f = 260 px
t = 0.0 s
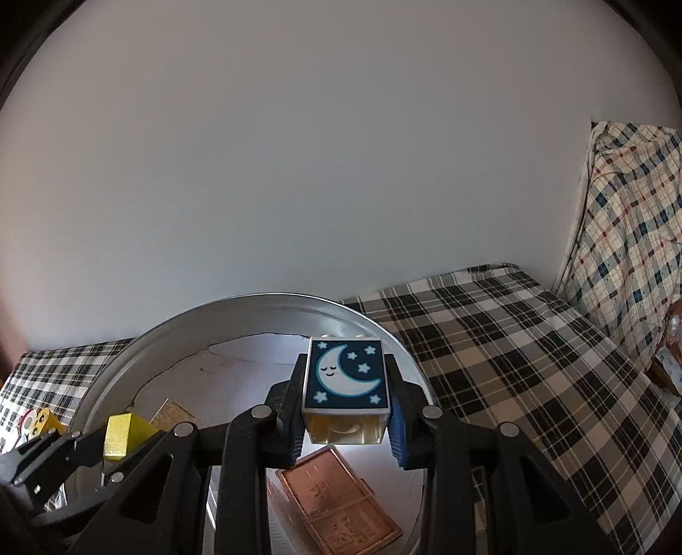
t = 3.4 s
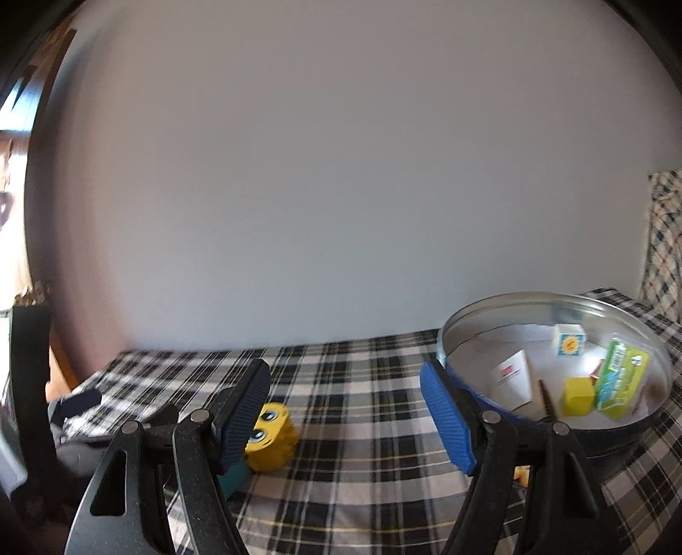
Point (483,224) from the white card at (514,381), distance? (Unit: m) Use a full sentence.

The actual distance between point (483,224) and the white card at (514,381) is close to 0.243 metres.

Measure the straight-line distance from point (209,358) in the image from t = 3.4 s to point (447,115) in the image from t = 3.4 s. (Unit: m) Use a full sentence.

Point (209,358) in the image from t = 3.4 s and point (447,115) in the image from t = 3.4 s sit about 0.524 metres from each other.

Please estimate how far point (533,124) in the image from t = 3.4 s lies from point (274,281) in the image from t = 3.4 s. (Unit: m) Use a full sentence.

Measured in 3D, the distance from point (533,124) in the image from t = 3.4 s to point (274,281) in the image from t = 3.4 s is 0.491 metres.

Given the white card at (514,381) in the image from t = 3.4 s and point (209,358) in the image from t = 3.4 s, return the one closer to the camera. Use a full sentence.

Measured from the camera, the closer of the white card at (514,381) in the image from t = 3.4 s and point (209,358) in the image from t = 3.4 s is the white card at (514,381) in the image from t = 3.4 s.

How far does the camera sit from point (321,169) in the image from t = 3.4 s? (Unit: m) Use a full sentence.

From the lens, point (321,169) in the image from t = 3.4 s is about 0.309 metres away.

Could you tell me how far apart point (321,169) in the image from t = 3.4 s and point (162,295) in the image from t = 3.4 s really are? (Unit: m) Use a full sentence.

Going straight from point (321,169) in the image from t = 3.4 s to point (162,295) in the image from t = 3.4 s covers 0.341 metres.

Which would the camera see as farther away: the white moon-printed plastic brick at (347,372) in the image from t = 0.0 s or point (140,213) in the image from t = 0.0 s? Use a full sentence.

Depth comparison of the white moon-printed plastic brick at (347,372) in the image from t = 0.0 s and point (140,213) in the image from t = 0.0 s: the farther is point (140,213) in the image from t = 0.0 s.

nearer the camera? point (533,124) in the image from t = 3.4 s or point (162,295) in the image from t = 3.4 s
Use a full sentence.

Of the two, point (533,124) in the image from t = 3.4 s and point (162,295) in the image from t = 3.4 s, the one nearest the camera is point (533,124) in the image from t = 3.4 s.

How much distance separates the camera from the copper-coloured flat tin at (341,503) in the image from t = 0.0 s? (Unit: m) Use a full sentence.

The distance from the camera to the copper-coloured flat tin at (341,503) in the image from t = 0.0 s is 0.104 metres.

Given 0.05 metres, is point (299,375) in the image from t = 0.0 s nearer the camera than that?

Nope

